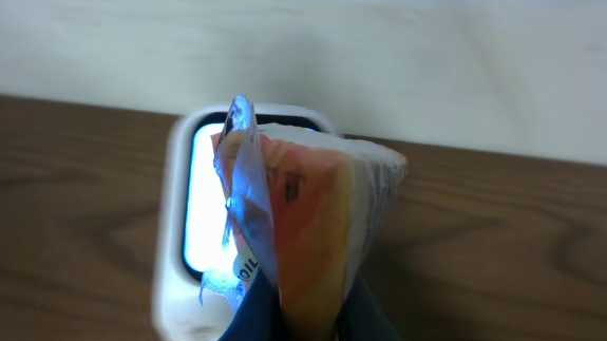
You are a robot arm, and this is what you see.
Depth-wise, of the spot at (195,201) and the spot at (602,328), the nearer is the spot at (195,201).
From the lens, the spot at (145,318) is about 8 inches away.
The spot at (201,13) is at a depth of 7 inches.
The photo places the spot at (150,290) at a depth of 8 inches.
